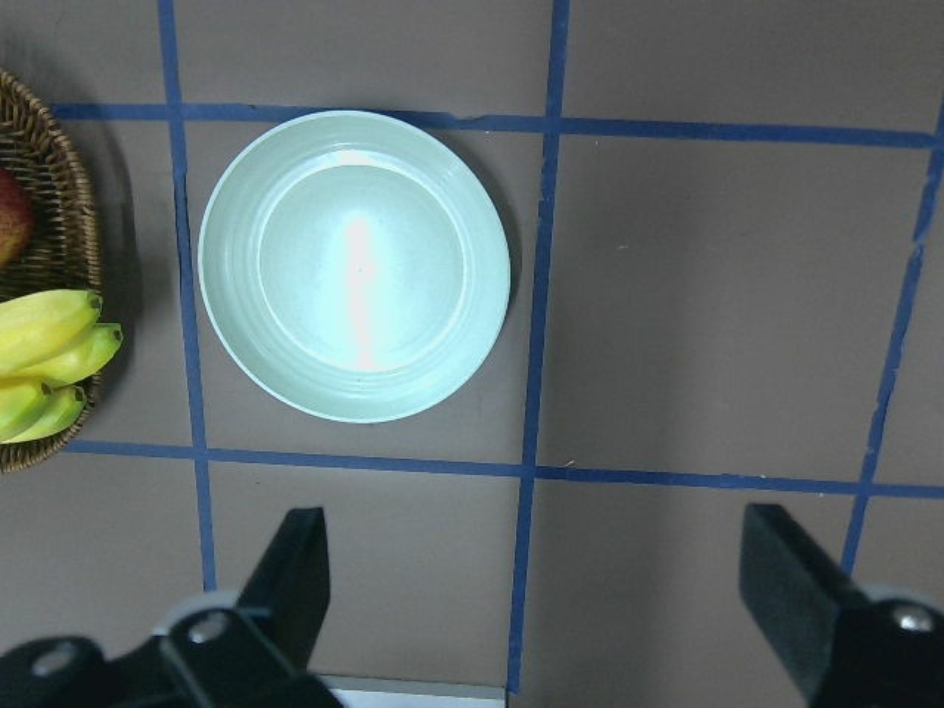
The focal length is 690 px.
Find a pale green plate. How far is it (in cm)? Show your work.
Location: (354, 266)
Opposite edges: (198, 266), (509, 266)
Span in the image = 509 - 198 = 311 px
Real span: about 19.7 cm
Depth = focal length * real span / span in the image = 690 * 19.7 / 311 = 43.7 cm
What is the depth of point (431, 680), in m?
0.551
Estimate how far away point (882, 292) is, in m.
0.449
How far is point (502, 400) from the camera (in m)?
0.480
